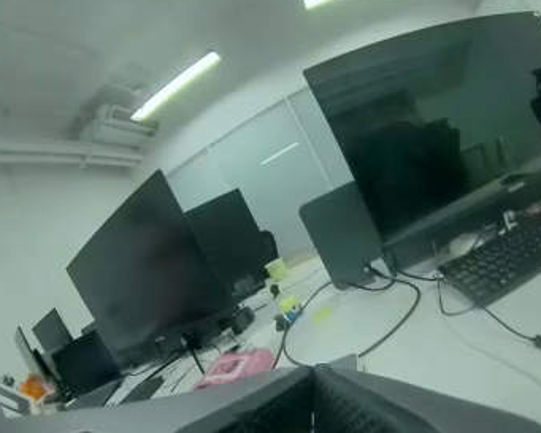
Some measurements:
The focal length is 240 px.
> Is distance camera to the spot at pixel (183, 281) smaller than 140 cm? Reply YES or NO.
YES
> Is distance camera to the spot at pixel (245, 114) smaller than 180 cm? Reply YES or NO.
NO
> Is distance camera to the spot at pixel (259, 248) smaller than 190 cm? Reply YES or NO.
YES
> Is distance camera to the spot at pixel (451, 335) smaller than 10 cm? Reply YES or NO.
NO
